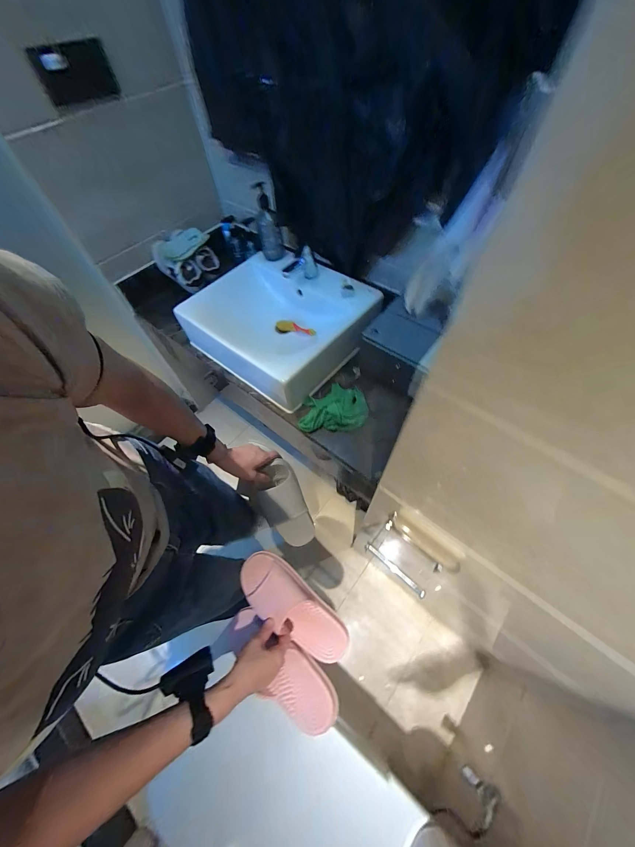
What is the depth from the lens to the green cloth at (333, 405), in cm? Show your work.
Edge pixels: (299, 418), (367, 418)
Real size across the view: about 18.2 cm
Size in pixels = 367 - 299 = 68 px
Focal length: about 290 px
Distance from the camera = focal length * real size / size in pixels = 290 * 18.2 / 68 = 77.6 cm
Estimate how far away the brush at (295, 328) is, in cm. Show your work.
Edge pixels: (274, 328), (315, 331)
Real size across the view: about 12.4 cm
Size in pixels = sqrt((315 - 274)^2 + (331 - 328)^2) = 41 px
Distance from the camera = focal length * real size / size in pixels = 290 * 12.4 / 41 = 87.7 cm
